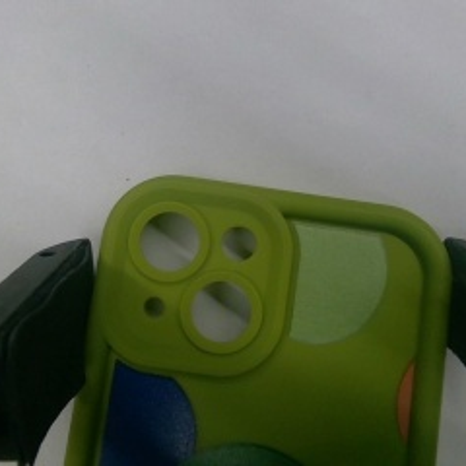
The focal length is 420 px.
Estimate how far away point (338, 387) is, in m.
0.089
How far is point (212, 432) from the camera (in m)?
0.077
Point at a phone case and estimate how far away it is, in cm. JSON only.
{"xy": [266, 342], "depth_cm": 8.9}
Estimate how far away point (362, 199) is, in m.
0.105
